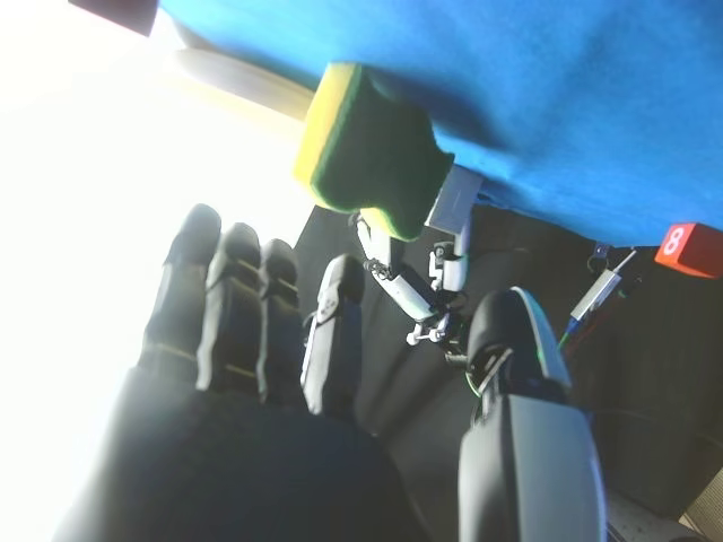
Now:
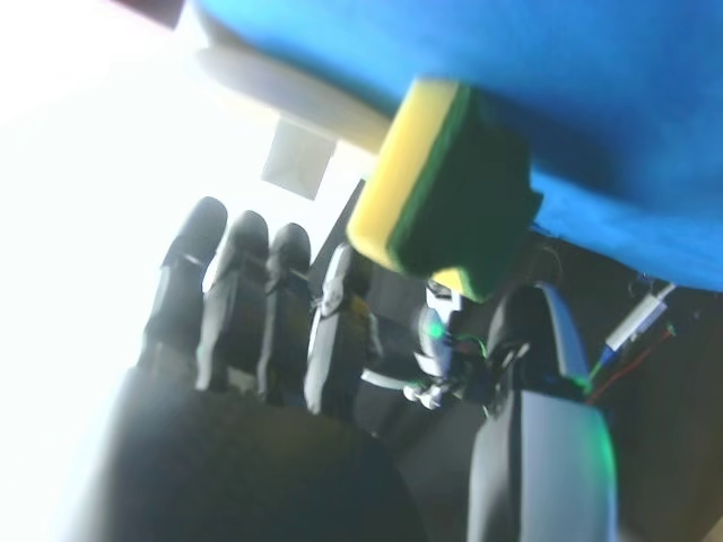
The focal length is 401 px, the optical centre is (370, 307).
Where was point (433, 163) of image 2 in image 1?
[339, 121]
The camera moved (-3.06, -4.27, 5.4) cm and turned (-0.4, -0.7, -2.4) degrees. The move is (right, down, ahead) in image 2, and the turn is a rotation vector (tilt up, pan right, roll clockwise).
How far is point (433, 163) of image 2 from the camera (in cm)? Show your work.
In image 1: (339, 121)
Lens distortion: small
Without the rotation = (339, 121) rotated by (0.4, 0.7, 2.4) degrees = (352, 117)
Parallax in x = 352 - 433 = -81 px
Pixels from centre = 352 - 370 = -18 px
Depth = (focal length * move right - pixels from centre * move ahead) / parallax = (401 * (-3.06) - (-18) * 5.4) / (-81) = (-1227.06 - (-97.2)) / (-81) = -1129.86 / (-81) = 13.9 cm
